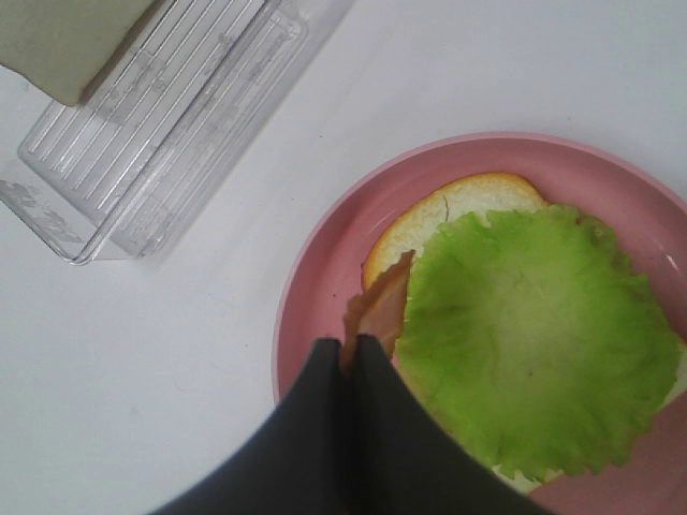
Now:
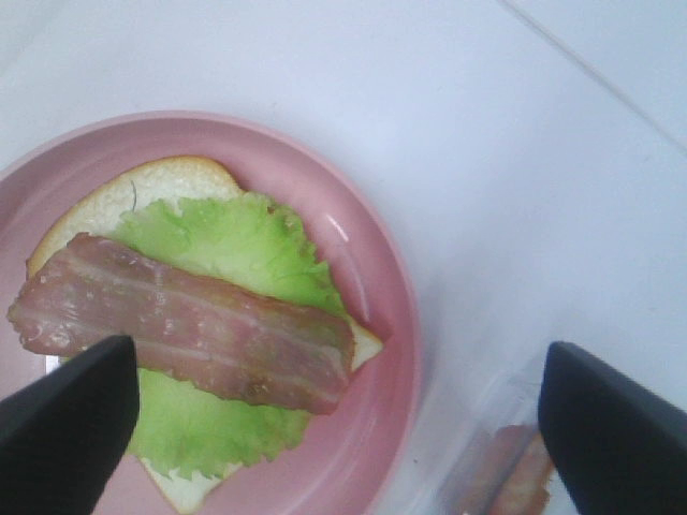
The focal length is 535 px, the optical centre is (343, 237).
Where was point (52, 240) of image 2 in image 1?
[380, 248]
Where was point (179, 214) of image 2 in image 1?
[488, 225]
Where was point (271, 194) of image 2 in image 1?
[577, 205]
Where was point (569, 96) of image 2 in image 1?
out of view
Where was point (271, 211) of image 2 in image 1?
[578, 222]
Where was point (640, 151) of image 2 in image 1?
out of view
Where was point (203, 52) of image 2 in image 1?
[500, 73]
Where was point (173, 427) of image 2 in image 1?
[489, 427]
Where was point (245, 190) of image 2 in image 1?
[550, 202]
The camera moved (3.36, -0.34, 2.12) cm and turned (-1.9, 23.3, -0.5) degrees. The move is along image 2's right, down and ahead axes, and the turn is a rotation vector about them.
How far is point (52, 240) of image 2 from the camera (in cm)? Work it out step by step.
Match in image 1: (380, 248)
Lens distortion: small
Without the rotation = (380, 248) rotated by (1.9, -23.3, 0.5) degrees = (155, 229)
Parallax in x = 155 − 52 = 103 px
Pixels from centre = 155 − 343 = -188 px
Depth = (focal length × move right − pixels from centre × move ahead) / parallax = (535 × 3.36 − (-188) × 2.12) / 103 = (1797.6 − (-398.56)) / 103 = 2196.16 / 103 = 21.3 cm
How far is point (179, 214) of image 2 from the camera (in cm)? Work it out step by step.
Match in image 1: (488, 225)
Lens distortion: small
Without the rotation = (488, 225) rotated by (1.9, -23.3, 0.5) degrees = (267, 208)
Parallax in x = 267 − 179 = 88 px
Pixels from centre = 267 − 343 = -76 px
Depth = (focal length × move right − pixels from centre × move ahead) / parallax = (535 × 3.36 − (-76) × 2.12) / 88 = (1797.6 − (-161.12)) / 88 = 1958.72 / 88 = 22.3 cm
